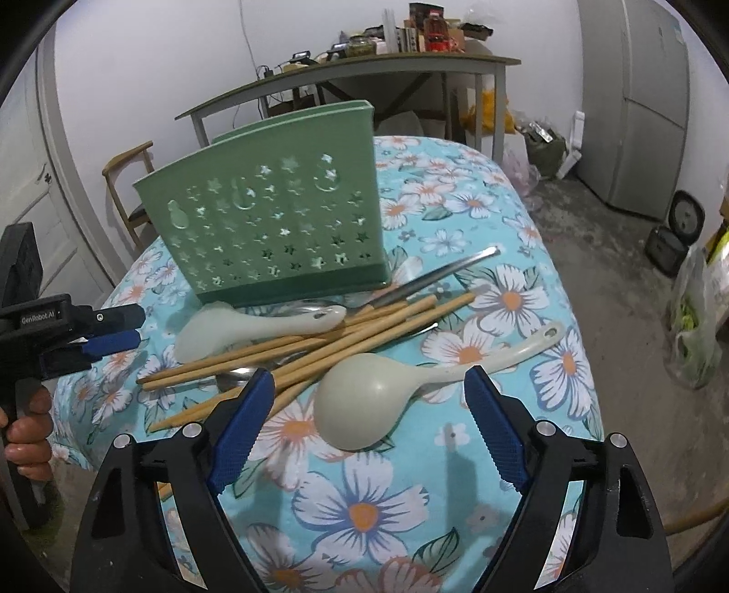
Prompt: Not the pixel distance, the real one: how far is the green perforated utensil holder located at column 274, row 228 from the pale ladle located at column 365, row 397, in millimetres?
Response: roughly 130 millimetres

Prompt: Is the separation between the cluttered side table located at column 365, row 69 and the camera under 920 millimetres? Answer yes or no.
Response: Yes.

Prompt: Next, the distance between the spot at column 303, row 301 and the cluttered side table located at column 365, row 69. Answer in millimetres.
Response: Around 755 millimetres.

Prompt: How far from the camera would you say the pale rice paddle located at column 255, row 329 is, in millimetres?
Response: That's 190 millimetres.

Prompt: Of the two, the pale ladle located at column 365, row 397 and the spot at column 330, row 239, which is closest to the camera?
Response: The pale ladle located at column 365, row 397 is closer to the camera.

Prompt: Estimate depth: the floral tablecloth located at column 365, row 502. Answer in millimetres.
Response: Roughly 116 millimetres.

